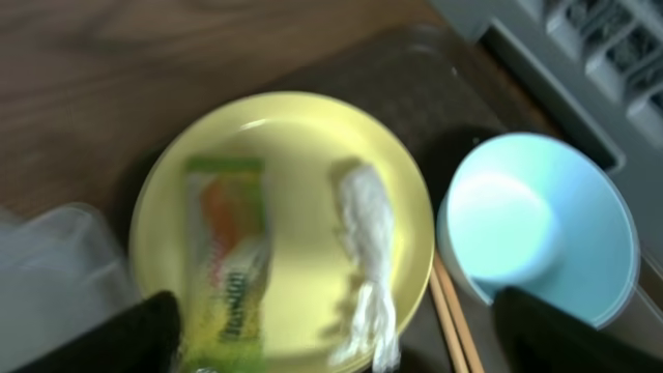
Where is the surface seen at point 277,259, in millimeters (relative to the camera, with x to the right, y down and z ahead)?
(-37, 47, 221)

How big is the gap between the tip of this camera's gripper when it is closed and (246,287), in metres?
0.123

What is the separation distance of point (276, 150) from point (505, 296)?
0.182m

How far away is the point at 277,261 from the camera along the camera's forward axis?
0.221 m

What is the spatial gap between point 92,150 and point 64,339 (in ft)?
0.394

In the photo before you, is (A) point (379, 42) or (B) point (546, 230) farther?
(A) point (379, 42)

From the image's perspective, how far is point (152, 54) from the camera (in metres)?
0.258

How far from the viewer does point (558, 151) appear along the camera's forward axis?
0.719ft

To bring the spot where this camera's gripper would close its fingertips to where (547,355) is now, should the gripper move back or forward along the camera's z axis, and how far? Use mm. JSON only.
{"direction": "back", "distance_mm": 21}

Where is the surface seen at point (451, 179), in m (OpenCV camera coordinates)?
(0.089, -0.006, 0.254)

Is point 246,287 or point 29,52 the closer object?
point 246,287

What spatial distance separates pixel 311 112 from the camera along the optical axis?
238 mm

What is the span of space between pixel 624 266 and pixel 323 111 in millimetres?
209

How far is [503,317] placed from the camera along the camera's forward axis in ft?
0.299

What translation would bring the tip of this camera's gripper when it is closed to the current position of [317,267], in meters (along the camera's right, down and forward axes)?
(-0.010, 0.019, 0.128)

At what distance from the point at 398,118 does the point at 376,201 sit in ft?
0.287

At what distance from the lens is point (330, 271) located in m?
0.223

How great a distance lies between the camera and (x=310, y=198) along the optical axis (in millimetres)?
237

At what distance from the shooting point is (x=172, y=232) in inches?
8.15

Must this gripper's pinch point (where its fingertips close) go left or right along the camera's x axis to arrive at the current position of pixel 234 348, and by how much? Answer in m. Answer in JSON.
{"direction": "left", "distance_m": 0.054}

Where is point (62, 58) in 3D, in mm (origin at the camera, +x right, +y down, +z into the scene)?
(-203, -97, 249)

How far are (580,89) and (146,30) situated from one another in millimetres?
332

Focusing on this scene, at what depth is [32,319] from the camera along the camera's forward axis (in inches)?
7.62

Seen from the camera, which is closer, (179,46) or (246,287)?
(246,287)
